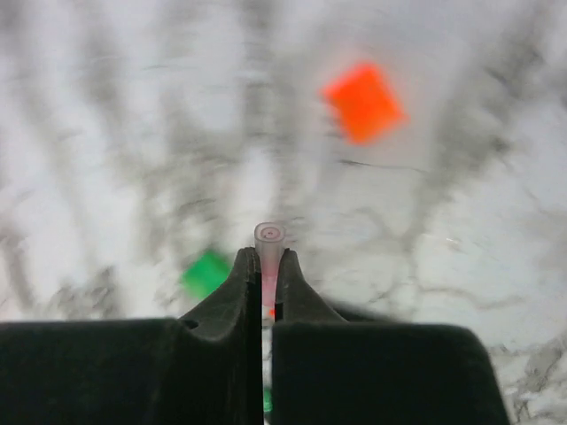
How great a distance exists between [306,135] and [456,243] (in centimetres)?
10.3

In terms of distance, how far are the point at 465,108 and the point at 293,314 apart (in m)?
0.14

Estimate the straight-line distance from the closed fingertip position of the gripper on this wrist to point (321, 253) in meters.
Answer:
0.07

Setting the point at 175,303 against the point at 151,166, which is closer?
the point at 151,166

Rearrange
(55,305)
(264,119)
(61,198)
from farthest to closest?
1. (55,305)
2. (61,198)
3. (264,119)

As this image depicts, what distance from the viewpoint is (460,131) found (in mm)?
168

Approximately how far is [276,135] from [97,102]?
0.11 metres

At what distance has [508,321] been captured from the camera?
207mm

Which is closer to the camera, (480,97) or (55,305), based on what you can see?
(480,97)

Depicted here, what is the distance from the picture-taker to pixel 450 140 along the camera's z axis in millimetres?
171

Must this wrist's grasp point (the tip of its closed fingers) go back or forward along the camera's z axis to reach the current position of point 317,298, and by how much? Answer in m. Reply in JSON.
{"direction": "back", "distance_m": 0.056}

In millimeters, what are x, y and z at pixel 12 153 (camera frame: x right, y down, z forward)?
(-195, -44, 244)

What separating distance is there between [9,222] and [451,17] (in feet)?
1.10

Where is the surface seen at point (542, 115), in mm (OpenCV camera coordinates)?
(118, -46, 157)

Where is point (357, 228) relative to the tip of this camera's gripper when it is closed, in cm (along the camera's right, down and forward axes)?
(4.8, -1.1, 5.6)

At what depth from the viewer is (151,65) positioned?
19.2 cm

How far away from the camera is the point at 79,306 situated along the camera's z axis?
302mm

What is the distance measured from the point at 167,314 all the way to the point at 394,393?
0.907 feet

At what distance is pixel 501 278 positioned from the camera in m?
0.20

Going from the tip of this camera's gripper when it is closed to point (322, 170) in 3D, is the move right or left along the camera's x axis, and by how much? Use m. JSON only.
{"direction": "right", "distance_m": 0.026}

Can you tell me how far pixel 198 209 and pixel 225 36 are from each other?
10.4cm

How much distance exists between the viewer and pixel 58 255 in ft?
0.92

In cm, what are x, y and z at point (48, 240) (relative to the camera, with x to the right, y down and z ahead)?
(-19.0, 2.0, 27.4)

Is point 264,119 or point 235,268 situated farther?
point 264,119

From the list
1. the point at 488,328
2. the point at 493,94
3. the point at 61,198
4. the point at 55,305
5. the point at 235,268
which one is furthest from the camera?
the point at 55,305

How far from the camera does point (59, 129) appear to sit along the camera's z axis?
0.740ft

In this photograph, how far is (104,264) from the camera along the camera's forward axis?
270 mm
